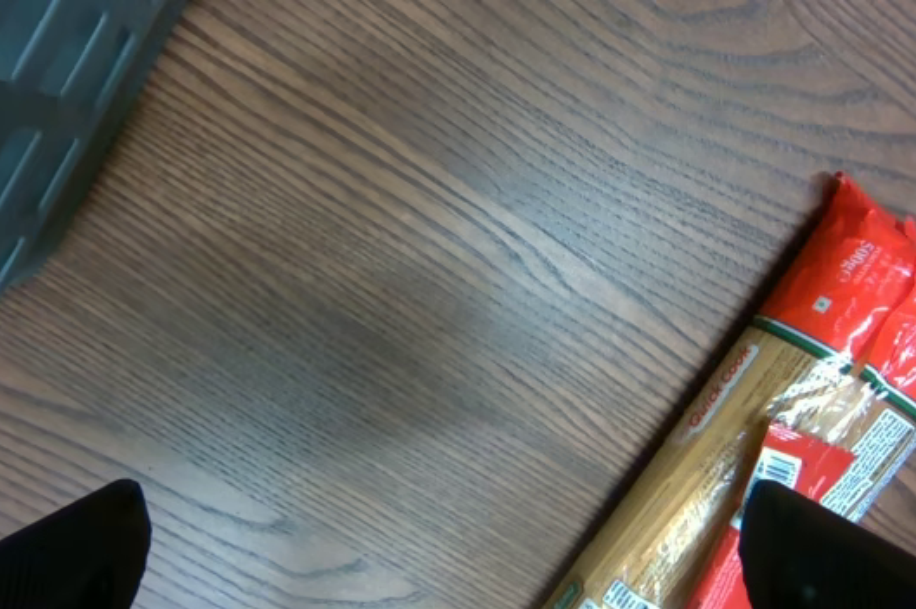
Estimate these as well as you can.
You're trying to reach the red packet. Move left or right? Return JSON.
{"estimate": "right"}
Quick one: is the pasta package at <856, 353> leftward of the tool tip? Return JSON.
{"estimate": false}
What's the depth of the red packet in this frame? I need it in cm. Roughly is fine. Return JSON.
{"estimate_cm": 21}
What's the camera depth reading for the pasta package at <856, 353>? I need it in cm. Roughly is fine. Return JSON.
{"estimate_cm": 21}
